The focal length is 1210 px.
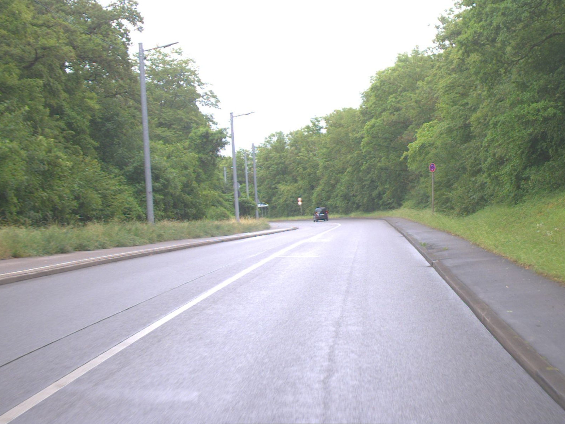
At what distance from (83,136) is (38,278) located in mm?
45270

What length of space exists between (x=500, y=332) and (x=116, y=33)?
62.6m

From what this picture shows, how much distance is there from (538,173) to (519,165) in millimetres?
1138

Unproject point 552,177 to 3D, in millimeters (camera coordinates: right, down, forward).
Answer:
(10007, -1283, 44690)

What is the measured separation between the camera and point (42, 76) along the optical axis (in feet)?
196

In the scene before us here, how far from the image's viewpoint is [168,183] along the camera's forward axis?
68678 millimetres

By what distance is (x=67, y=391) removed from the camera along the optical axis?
9.20 meters

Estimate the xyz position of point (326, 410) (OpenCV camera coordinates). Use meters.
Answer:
(0.31, 1.38, 8.49)

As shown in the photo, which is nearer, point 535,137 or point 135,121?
point 535,137

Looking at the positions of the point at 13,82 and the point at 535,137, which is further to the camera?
the point at 13,82

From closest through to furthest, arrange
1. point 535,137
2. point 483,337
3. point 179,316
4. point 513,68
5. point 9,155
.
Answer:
point 483,337
point 179,316
point 9,155
point 535,137
point 513,68

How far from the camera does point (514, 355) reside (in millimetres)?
11048

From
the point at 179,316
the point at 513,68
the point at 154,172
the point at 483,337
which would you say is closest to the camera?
the point at 483,337

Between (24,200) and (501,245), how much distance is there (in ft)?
64.7

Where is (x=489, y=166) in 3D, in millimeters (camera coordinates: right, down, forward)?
(11192, -2412, 65223)

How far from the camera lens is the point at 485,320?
549 inches

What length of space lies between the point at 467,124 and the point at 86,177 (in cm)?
2356

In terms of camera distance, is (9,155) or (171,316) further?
(9,155)

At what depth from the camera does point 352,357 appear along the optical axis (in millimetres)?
11108

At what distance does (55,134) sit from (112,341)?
42393 mm

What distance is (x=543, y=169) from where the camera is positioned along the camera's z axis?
160ft

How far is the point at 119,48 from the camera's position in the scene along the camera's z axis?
2725 inches

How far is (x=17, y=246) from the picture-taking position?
104 ft
